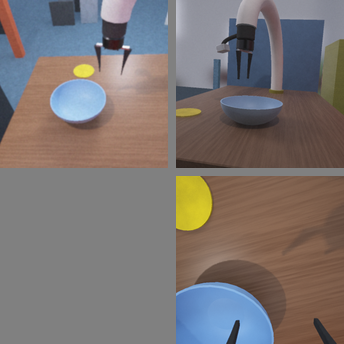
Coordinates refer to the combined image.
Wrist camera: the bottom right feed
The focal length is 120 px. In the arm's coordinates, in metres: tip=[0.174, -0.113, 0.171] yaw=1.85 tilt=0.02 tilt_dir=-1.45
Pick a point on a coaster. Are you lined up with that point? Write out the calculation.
Coaster: pixel (183, 201)
Where the gripper would land: (270, 275)
Gap right in the picture: about -0.130 m
Gap up in the picture: about 0.123 m
Picture right, in the arm's axes = (cos(yaw), sin(yaw)) = (cos(1.85), sin(1.85)) = (-0.276, 0.961)
Picture up, in the arm's axes = (-sin(yaw), cos(yaw)) = (-0.961, -0.276)
Move = gap right * picture right + gap up * picture up = -0.130 * (-0.276, 0.961) + 0.123 * (-0.961, -0.276) = (-0.082, -0.159) m
Goal = tip + move = (0.174, -0.113) + (-0.082, -0.159) = (0.092, -0.272) m
Length of the move = sqrt((-0.082)^2 + (-0.159)^2) = 0.179 m
Lined up (within 0.02 m)? 0.179 >= 0.02, so no
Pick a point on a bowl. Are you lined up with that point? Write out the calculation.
Bowl: pixel (213, 316)
Where the gripper would land: (270, 275)
Gap right in the picture: about -0.112 m
Gap up in the picture: about -0.081 m
Picture right, in the arm's axes = (cos(yaw), sin(yaw)) = (cos(1.85), sin(1.85)) = (-0.276, 0.961)
Picture up, in the arm's axes = (-sin(yaw), cos(yaw)) = (-0.961, -0.276)
Move = gap right * picture right + gap up * picture up = -0.112 * (-0.276, 0.961) + (-0.081) * (-0.961, -0.276) = (0.109, -0.085) m
Goal = tip + move = (0.174, -0.113) + (0.109, -0.085) = (0.283, -0.198) m
Length of the move = sqrt(0.109^2 + (-0.085)^2) = 0.138 m
Lined up (within 0.02 m)? 0.138 >= 0.02, so no
